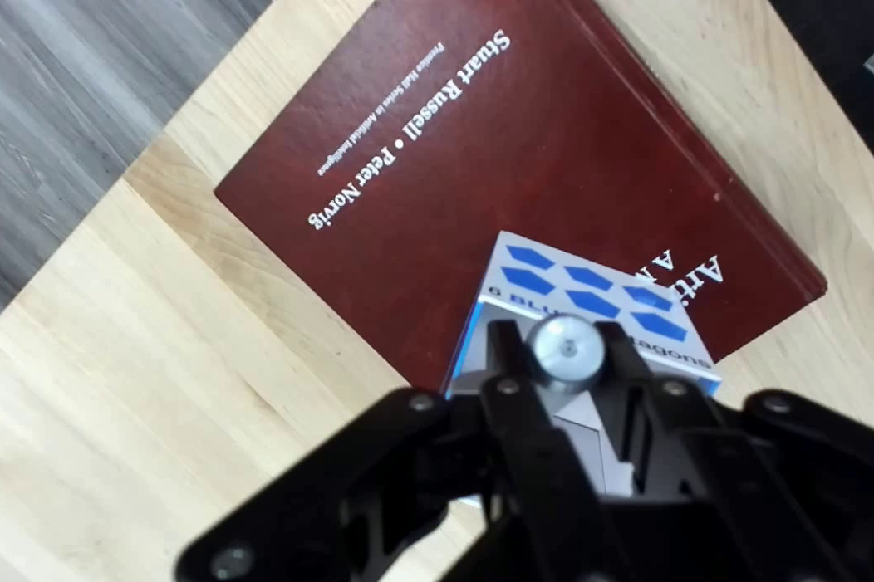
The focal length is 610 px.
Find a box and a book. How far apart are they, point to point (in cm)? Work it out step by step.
Box: at (541, 281), depth ~ 25.4 cm
Book: at (482, 121), depth ~ 28.4 cm
Gap across the image ~ 7.9 cm
Depth gap = 28.4 - 25.4 = 3.0 cm
Total distance = sqrt(gap across the image**2 + depth gap**2) = sqrt(7.9**2 + 3.0**2) = 8.5 cm
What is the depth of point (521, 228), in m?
0.300
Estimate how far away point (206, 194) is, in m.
0.358
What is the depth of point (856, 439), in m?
0.109
